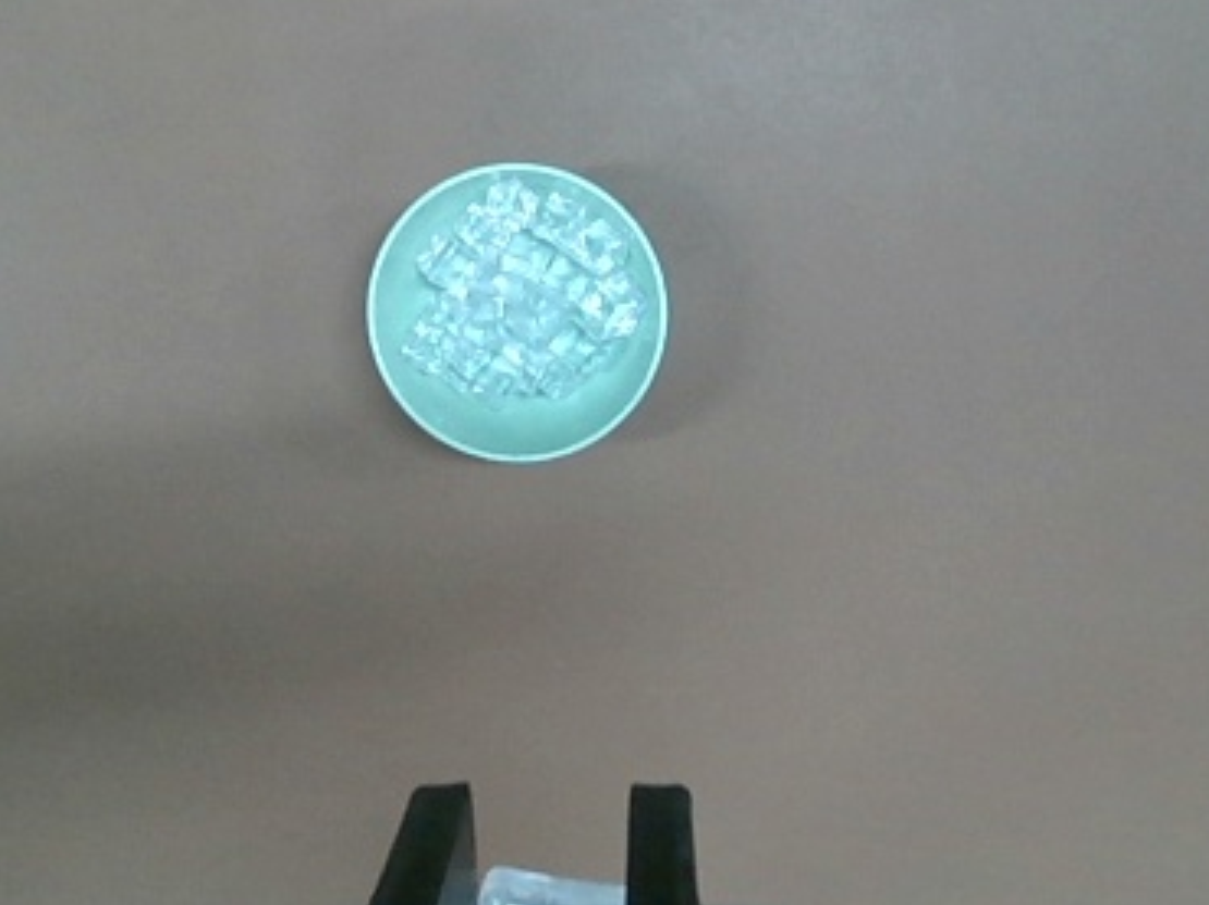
[request] In the real world, how wide is the green bowl at (397, 357) (inches)? Roughly is fine. Answer in JSON.
[reply] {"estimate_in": 5}
